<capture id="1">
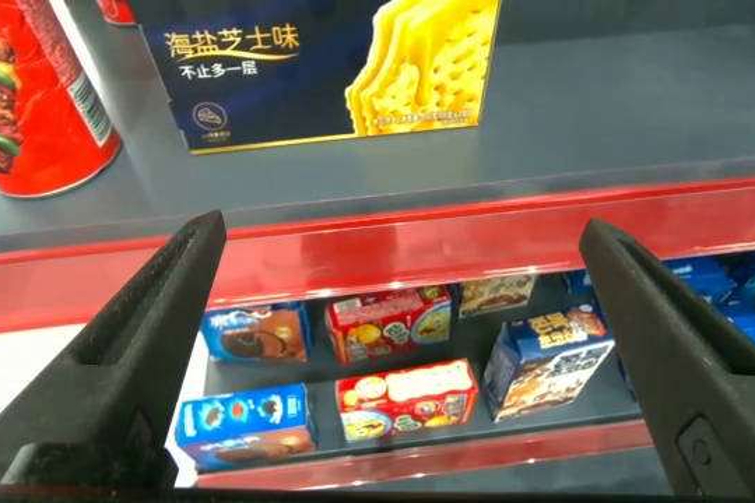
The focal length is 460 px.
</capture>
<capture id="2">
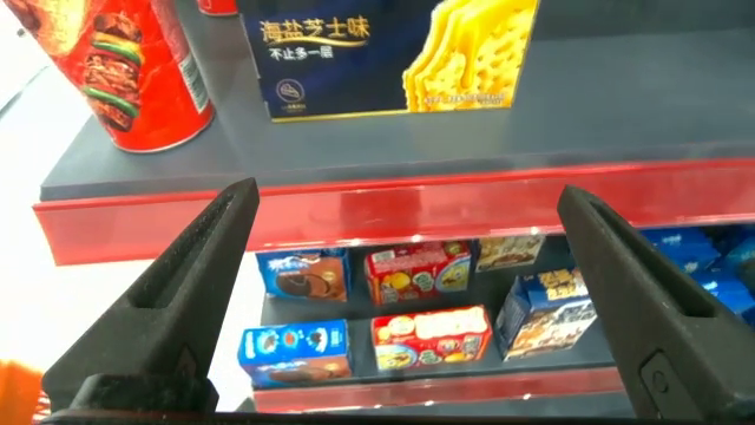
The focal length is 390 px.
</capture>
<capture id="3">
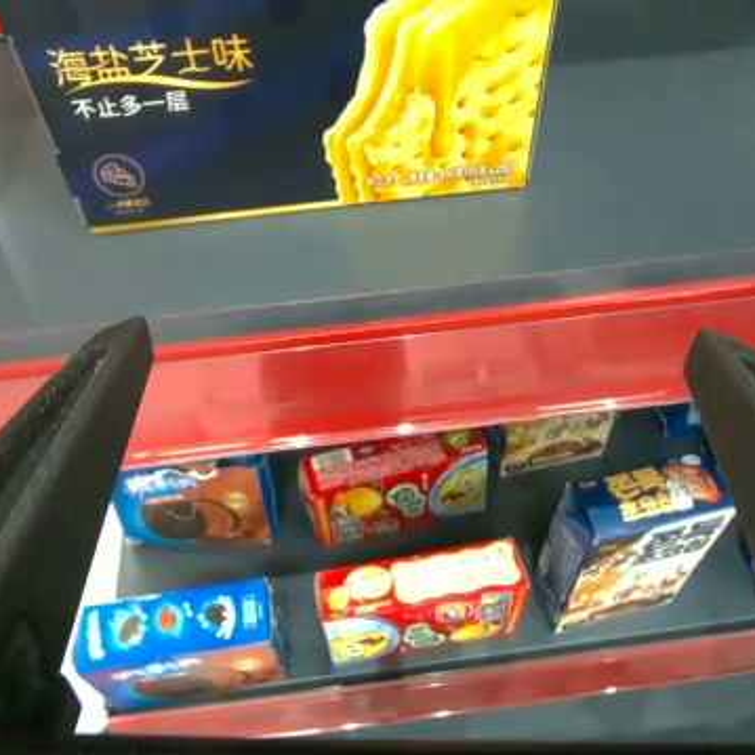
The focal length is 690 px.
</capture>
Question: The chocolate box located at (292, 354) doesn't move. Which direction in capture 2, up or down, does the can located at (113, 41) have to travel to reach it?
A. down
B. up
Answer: A. down

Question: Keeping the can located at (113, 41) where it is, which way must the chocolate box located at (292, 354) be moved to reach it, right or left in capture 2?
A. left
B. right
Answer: A. left

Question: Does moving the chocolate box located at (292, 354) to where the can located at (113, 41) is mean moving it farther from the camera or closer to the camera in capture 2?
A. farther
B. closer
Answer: B. closer

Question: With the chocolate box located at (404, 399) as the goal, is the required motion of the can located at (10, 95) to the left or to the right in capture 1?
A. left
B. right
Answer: B. right

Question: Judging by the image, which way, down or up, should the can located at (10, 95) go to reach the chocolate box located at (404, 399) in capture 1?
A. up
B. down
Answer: B. down

